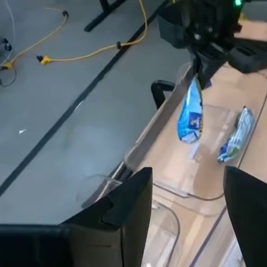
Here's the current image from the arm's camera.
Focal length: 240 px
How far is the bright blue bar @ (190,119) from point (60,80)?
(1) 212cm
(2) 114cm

(1)

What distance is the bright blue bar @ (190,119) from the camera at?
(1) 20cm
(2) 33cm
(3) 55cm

(2)

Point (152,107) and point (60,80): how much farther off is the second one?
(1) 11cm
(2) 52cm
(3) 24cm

(2)

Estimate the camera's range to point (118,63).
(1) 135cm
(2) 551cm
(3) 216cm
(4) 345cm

(3)

